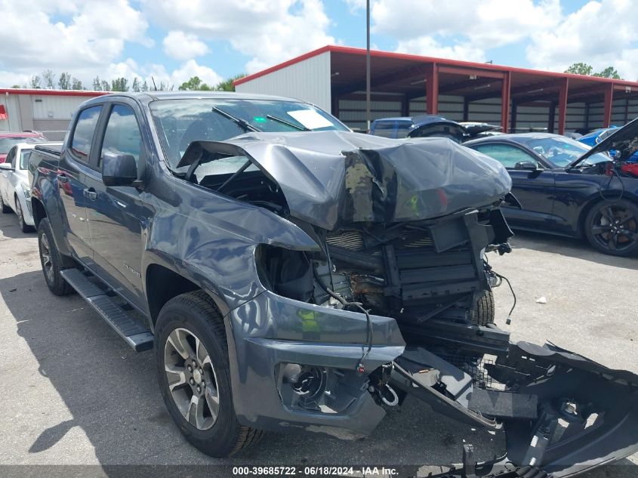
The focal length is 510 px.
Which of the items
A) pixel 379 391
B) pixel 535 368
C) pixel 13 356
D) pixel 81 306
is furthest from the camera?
pixel 81 306

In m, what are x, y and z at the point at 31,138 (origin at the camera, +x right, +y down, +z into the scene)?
(-8.06, -2.81, 14.27)

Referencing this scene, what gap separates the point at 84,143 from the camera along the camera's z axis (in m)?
4.34

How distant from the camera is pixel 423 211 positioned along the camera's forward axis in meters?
2.67

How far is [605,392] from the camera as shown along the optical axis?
2.55m

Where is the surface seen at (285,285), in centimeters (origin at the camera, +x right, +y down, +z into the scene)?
(-16, 22, 242)

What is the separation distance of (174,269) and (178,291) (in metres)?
0.48

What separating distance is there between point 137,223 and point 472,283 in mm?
2043

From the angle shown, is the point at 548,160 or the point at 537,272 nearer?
the point at 537,272

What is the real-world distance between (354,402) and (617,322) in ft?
11.1

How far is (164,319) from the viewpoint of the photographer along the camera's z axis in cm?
275

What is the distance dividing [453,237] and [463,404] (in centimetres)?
95

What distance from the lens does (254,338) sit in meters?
2.17

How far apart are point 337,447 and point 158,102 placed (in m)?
2.55

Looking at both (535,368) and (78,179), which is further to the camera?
(78,179)

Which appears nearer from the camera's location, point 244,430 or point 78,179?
point 244,430

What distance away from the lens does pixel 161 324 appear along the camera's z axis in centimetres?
278

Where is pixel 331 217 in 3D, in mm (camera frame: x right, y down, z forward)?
(57, -103, 2391)

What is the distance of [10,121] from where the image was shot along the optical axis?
2952cm

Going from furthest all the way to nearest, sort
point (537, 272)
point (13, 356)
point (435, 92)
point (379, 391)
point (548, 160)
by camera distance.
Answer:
point (435, 92) > point (548, 160) > point (537, 272) > point (13, 356) > point (379, 391)

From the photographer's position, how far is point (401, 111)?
34719 millimetres

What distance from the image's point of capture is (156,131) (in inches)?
129

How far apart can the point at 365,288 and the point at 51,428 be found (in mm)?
2027
